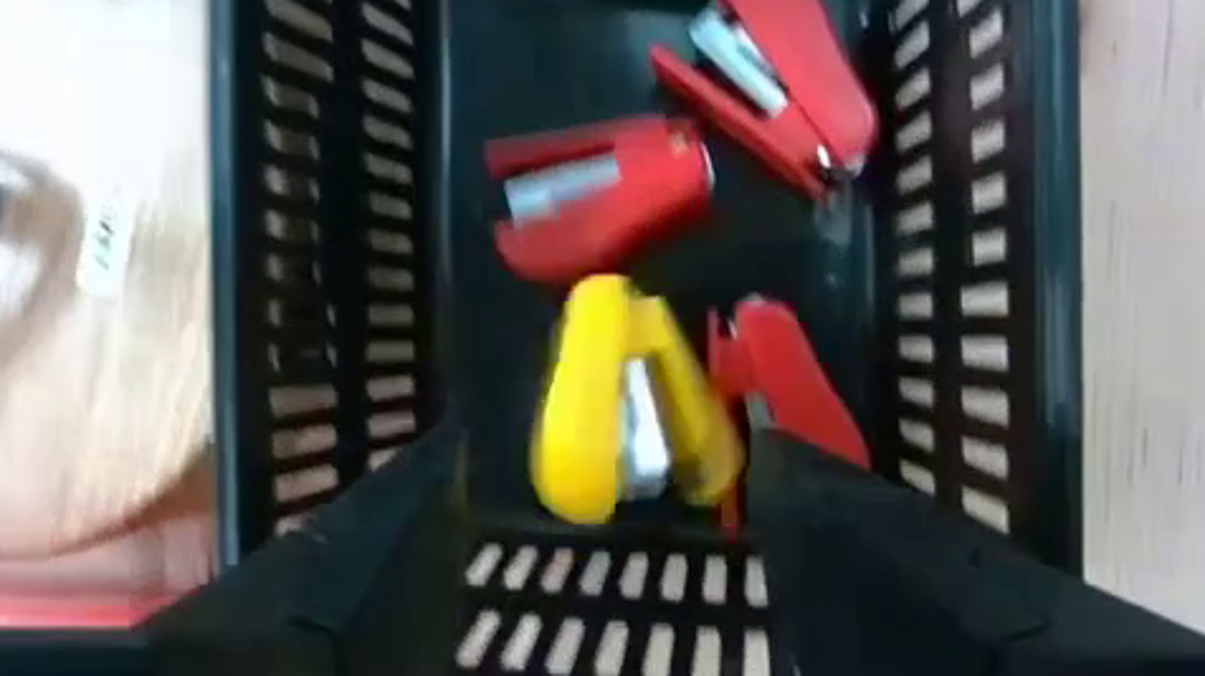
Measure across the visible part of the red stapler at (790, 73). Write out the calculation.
True span: about 3.6 cm
Edges: (706, 8), (872, 138)
Apparent span = sqrt((872 - 706)^2 + (138 - 8)^2) = 211 px
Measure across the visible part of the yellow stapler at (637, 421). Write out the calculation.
True span: about 3.3 cm
Edges: (637, 292), (637, 497)
Apparent span = 497 - 292 = 205 px
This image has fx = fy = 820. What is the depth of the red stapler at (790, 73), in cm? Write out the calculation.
Depth = focal length * true span / apparent span = 820 * 3.6 / 211 = 14.0 cm
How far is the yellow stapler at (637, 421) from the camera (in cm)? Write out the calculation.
Depth = focal length * true span / apparent span = 820 * 3.3 / 205 = 13.2 cm
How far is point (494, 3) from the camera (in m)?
0.162
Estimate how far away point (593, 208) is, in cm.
14.2
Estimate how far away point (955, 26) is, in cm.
11.4
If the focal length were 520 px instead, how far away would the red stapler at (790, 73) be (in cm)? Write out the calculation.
Depth = focal length * true span / apparent span = 520 * 3.6 / 211 = 8.9 cm
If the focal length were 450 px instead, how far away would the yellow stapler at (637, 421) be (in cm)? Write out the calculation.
Depth = focal length * true span / apparent span = 450 * 3.3 / 205 = 7.2 cm
